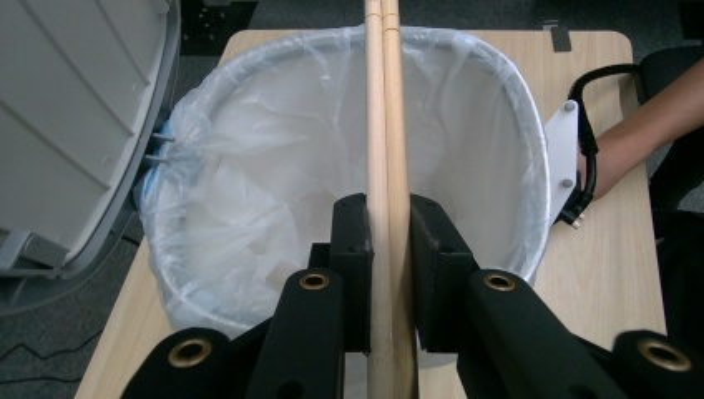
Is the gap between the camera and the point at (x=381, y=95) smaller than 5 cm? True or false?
False.
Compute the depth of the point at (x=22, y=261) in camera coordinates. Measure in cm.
11.8 cm.
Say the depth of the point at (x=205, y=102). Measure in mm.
223 mm.
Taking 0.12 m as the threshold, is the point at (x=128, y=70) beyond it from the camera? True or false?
True.
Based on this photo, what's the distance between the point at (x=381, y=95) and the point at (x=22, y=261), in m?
0.130 m.
